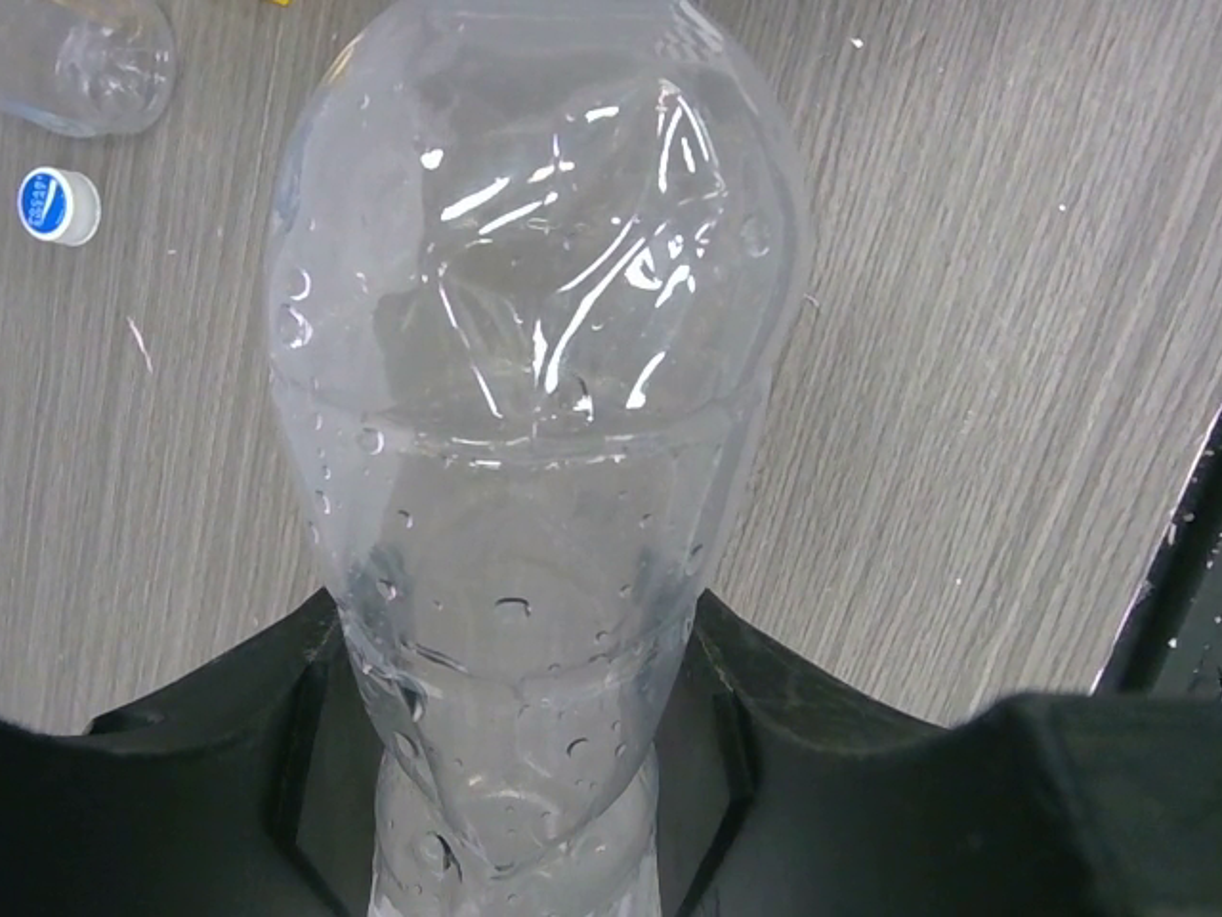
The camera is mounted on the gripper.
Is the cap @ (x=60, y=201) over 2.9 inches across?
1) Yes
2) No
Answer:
2
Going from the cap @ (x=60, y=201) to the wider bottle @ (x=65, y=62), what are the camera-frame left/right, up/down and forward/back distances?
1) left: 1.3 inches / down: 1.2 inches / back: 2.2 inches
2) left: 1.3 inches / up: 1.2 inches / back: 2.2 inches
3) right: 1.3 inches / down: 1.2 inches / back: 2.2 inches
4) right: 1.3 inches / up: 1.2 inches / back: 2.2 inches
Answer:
4
